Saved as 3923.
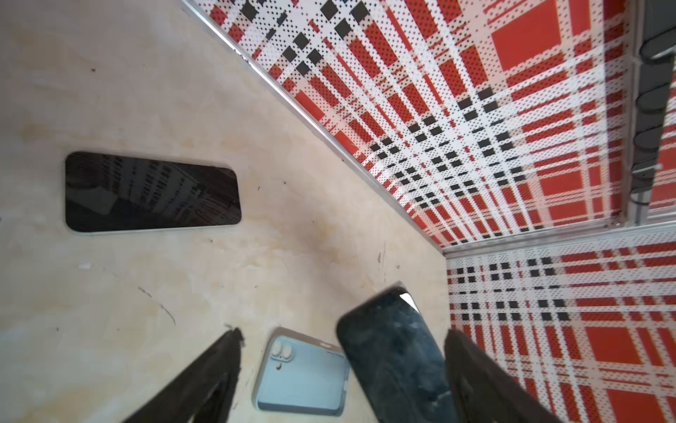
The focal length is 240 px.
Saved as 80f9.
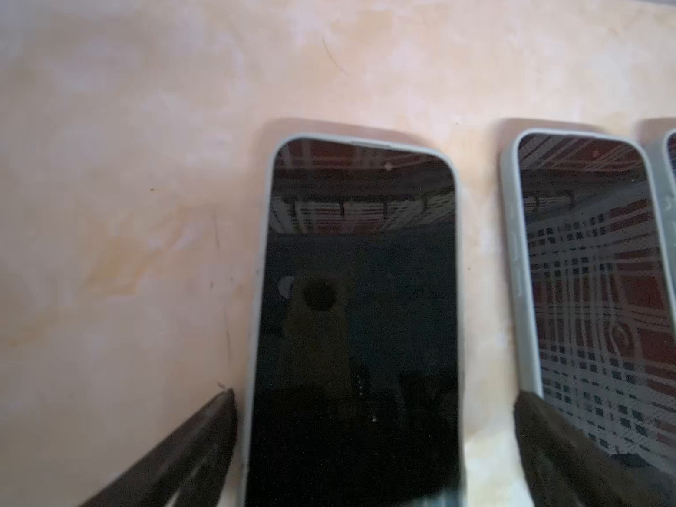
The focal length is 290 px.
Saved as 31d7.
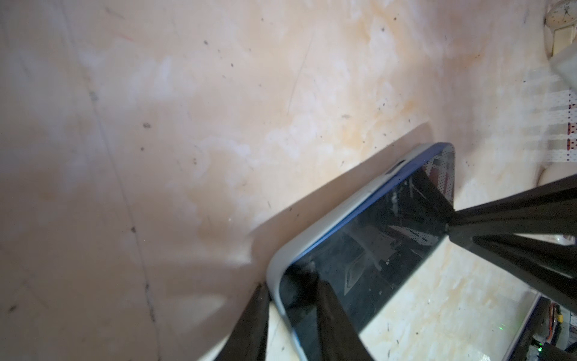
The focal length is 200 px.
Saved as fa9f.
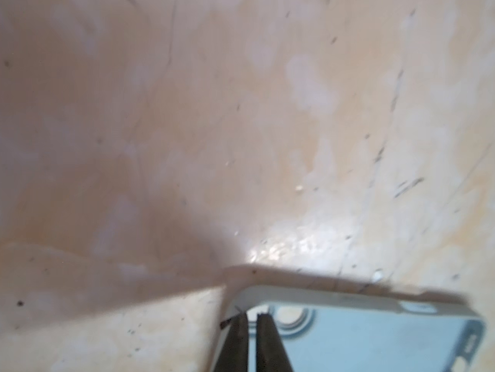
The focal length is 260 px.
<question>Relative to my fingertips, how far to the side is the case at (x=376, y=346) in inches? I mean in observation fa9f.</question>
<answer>right by 2.6 inches</answer>
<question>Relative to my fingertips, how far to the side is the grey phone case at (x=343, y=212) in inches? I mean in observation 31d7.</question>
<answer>right by 1.1 inches</answer>
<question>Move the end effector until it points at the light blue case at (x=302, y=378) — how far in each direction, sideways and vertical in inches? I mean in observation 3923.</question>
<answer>left by 2.1 inches and down by 9.6 inches</answer>
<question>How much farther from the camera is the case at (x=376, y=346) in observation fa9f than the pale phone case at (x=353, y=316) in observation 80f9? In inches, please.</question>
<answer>1.3 inches</answer>
